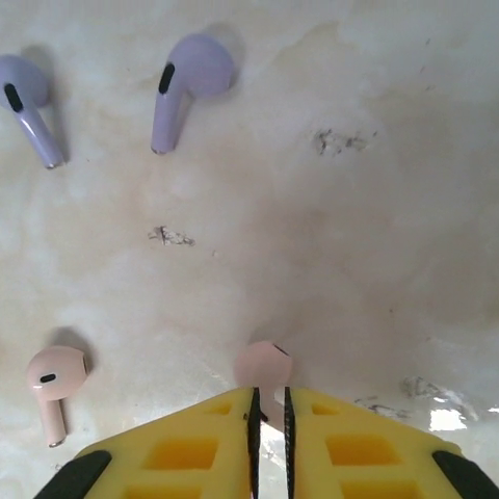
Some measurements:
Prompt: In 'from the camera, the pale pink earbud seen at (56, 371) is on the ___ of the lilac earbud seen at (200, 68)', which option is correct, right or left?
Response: left

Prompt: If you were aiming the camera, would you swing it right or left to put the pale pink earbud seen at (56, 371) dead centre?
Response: left

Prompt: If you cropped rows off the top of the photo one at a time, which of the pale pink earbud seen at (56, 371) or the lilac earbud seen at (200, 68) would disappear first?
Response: the lilac earbud

